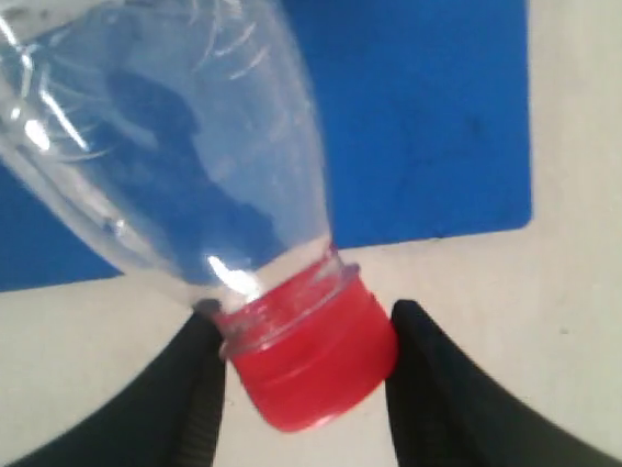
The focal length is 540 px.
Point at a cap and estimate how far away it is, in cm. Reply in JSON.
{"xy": [307, 374], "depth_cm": 9.2}
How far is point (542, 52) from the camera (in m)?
0.176
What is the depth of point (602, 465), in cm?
6.1
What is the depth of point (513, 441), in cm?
6.7
